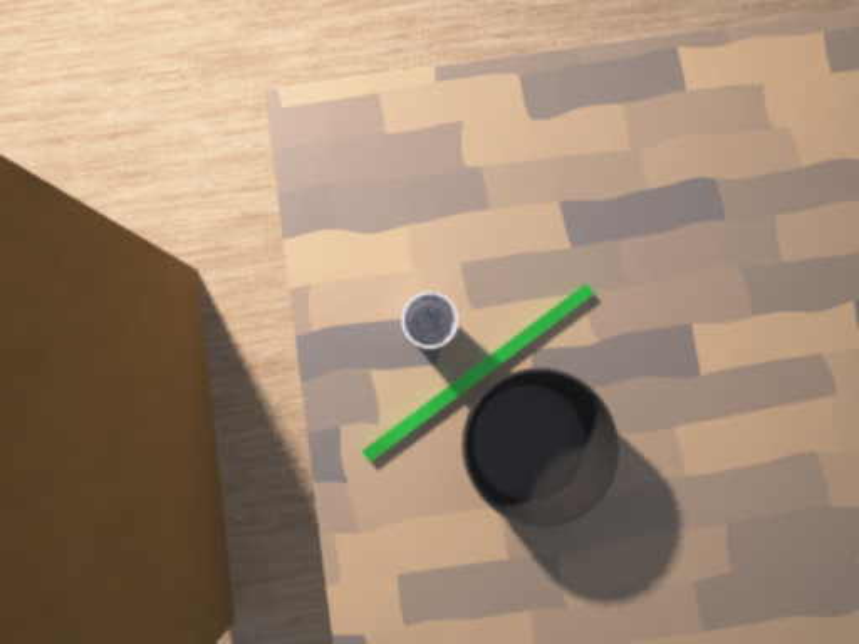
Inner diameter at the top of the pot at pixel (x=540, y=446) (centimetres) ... 13.4 cm
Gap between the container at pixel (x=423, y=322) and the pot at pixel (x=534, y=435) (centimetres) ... 5.5 cm
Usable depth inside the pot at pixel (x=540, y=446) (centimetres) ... 5.9 cm
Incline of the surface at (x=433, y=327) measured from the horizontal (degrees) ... 0°
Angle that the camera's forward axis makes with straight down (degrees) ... 7°
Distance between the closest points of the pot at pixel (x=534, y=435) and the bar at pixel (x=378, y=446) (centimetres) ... 1.6 cm
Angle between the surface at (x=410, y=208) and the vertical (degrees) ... 90°
